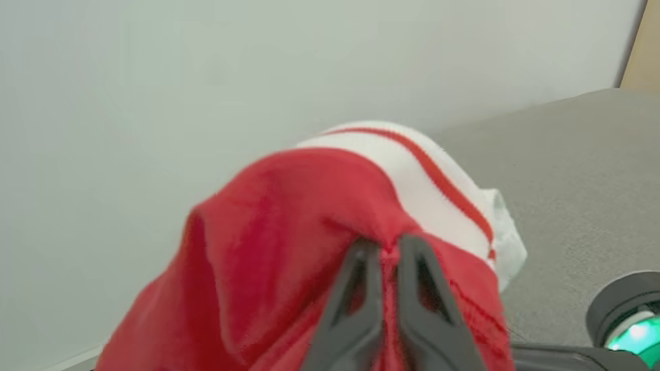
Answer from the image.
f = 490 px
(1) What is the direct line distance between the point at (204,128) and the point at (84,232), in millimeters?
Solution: 200 millimeters.
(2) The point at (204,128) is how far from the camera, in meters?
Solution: 0.693 meters.
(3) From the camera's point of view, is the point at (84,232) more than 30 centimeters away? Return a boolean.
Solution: True
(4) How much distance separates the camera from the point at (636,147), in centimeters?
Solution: 78.5 centimeters.
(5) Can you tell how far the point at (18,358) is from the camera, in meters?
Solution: 0.644 meters.
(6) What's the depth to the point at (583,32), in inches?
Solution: 49.6 inches.
